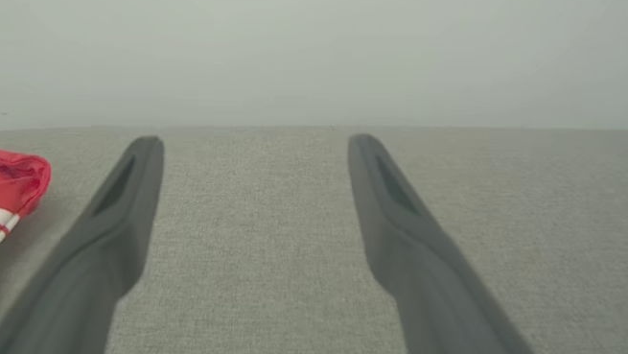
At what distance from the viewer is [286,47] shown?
638 millimetres

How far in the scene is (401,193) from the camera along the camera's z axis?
0.290ft

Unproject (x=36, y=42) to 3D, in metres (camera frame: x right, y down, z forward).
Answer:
(-0.391, -0.187, 0.611)

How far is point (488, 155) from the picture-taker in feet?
1.46

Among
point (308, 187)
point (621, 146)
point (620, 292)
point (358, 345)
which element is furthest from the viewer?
point (621, 146)

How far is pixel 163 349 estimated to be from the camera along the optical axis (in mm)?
255

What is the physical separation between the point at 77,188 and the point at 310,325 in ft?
0.77

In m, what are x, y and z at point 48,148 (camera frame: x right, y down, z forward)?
(-0.266, -0.027, 0.448)

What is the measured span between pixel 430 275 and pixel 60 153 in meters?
0.45

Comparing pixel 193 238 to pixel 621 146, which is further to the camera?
pixel 621 146

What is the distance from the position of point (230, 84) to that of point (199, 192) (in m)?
0.32

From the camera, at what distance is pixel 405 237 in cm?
8.0

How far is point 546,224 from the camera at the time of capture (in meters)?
0.35

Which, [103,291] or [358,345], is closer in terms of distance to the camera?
[103,291]

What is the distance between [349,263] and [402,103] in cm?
43.0

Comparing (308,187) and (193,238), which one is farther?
(308,187)

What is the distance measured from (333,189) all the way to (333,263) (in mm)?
85

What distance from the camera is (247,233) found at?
0.33m

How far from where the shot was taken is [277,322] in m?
0.27

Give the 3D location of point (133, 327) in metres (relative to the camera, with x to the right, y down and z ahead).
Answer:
(-0.101, 0.084, 0.265)

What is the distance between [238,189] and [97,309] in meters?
0.31

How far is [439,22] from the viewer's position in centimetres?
63.3

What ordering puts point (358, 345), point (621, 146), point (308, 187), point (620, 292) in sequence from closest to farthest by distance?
point (358, 345), point (620, 292), point (308, 187), point (621, 146)
